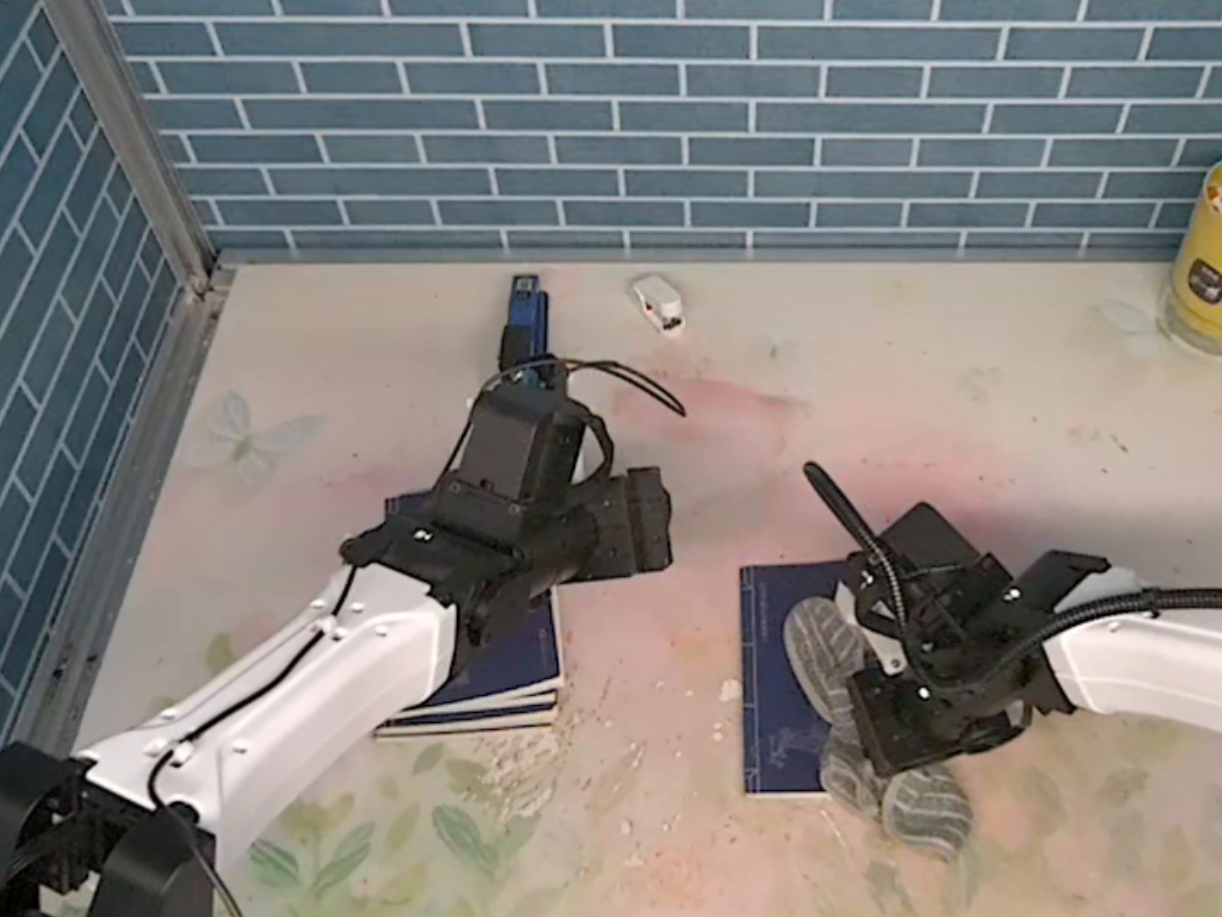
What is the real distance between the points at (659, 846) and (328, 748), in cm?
39.3
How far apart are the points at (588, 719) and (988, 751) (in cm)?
30.1
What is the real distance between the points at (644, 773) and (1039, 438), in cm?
45.4
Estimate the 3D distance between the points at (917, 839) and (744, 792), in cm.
12.5
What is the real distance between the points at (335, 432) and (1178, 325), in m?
0.78
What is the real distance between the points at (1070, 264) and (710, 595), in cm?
54.0
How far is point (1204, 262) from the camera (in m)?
1.10
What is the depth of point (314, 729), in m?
0.52
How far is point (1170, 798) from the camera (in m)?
0.90
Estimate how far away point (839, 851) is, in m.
0.87
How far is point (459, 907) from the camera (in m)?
0.84
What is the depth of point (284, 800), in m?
0.52
